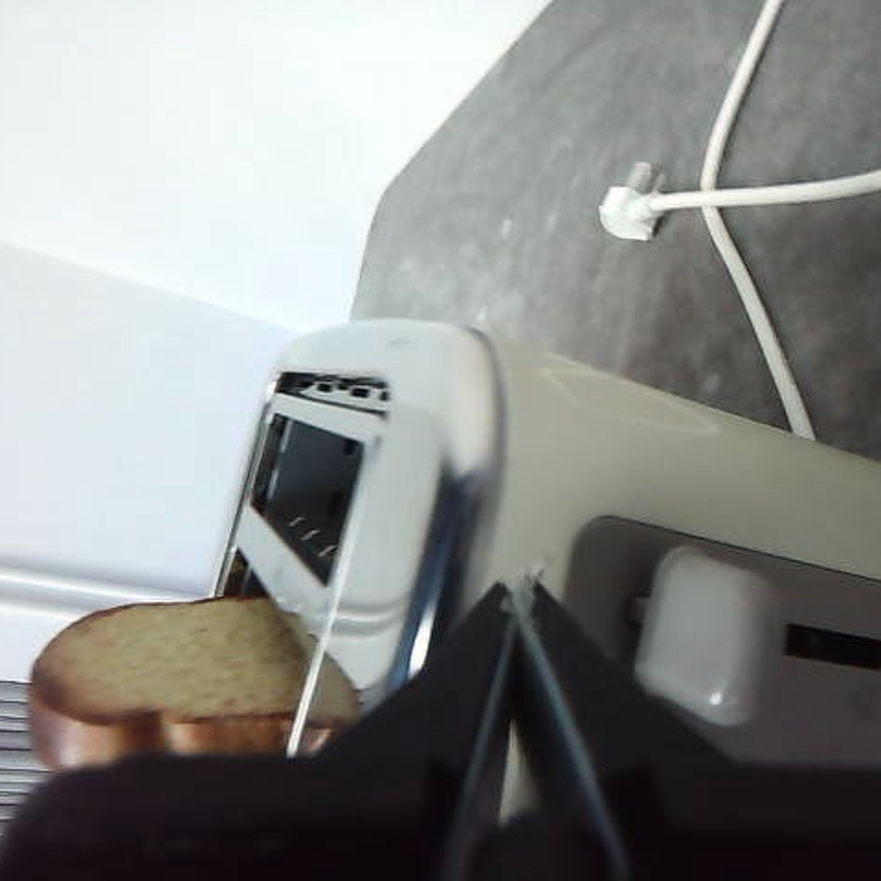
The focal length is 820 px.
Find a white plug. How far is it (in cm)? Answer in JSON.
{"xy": [624, 211], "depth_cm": 46.2}
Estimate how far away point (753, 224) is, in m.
0.40
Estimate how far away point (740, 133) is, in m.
0.42
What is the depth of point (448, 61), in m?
0.80
